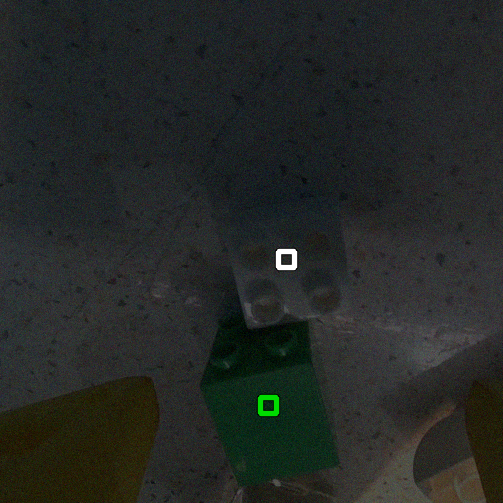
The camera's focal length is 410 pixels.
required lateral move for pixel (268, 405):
left
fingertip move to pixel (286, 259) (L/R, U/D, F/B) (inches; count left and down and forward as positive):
[0.3, -0.8, 1.2]
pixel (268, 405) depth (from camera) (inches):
4.4
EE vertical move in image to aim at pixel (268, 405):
down
